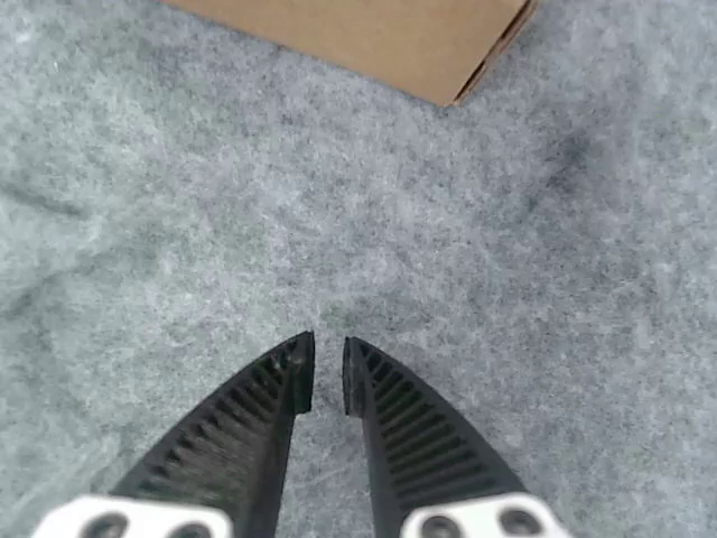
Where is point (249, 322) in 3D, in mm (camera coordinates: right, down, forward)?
(-33, 15, 140)

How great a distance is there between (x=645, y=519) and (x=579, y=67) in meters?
0.14

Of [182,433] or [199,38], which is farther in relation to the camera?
[199,38]

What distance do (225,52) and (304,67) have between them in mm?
22

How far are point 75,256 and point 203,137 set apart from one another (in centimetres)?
4.6

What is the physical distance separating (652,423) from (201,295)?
13.7 centimetres

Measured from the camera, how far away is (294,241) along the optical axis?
143 mm

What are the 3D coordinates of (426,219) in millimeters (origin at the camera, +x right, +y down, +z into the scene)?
(17, -15, 148)

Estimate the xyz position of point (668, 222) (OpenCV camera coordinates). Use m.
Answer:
(0.092, -0.015, 0.157)

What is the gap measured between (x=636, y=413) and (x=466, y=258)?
0.07m

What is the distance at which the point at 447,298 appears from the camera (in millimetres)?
147

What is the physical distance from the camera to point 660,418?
15.2cm

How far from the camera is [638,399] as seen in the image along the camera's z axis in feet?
0.50

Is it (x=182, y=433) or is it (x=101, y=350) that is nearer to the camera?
(x=182, y=433)

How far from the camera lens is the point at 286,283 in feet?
0.47

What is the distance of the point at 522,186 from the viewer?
0.500ft

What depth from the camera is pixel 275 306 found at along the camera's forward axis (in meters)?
0.14

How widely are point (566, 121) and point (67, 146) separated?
0.14m

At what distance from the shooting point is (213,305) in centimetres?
13.9

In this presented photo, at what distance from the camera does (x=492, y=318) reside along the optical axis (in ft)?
0.49
